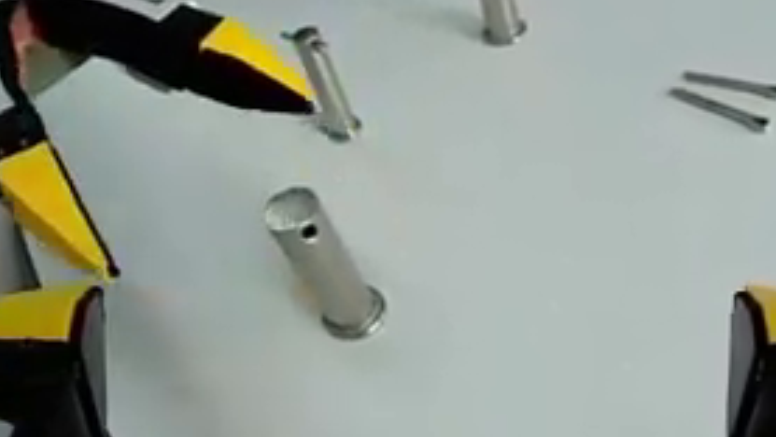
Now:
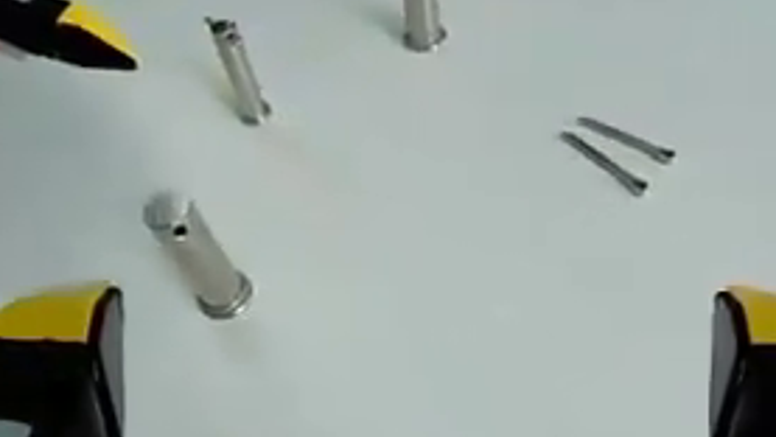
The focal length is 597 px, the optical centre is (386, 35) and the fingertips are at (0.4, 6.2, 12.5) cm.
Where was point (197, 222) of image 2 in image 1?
[324, 222]
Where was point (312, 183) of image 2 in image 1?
[422, 184]
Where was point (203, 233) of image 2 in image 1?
[330, 236]
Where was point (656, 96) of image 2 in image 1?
[747, 44]
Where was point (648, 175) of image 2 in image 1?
[765, 111]
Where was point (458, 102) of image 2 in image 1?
[551, 84]
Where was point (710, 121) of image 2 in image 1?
out of view
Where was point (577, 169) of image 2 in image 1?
[692, 120]
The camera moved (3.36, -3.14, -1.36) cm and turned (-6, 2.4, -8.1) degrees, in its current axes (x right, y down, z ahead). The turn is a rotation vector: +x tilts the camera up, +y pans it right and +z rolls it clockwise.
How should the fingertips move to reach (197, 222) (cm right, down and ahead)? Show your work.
Same point in image 1: (324, 222)
Lens distortion: too large to triangulate
Estimated depth ≈ 19.9 cm
Right of the camera ≈ -6.8 cm
Down from the camera ≈ 6.7 cm
From the fingertips = (right, down, depth) − fingertips = (-6.8, 6.7, 19.9) − (0.4, 6.2, 12.5) = (-7.2, 0.5, 7.4) cm
Between the fingers? no
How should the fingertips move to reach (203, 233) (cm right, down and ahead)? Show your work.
Same point in image 1: (330, 236)
Lens distortion: too large to triangulate
Estimated depth ≈ 20.2 cm
Right of the camera ≈ -6.7 cm
Down from the camera ≈ 7.2 cm
From the fingertips = (right, down, depth) − fingertips = (-6.7, 7.2, 20.2) − (0.4, 6.2, 12.5) = (-7.1, 1.0, 7.7) cm
Between the fingers? no
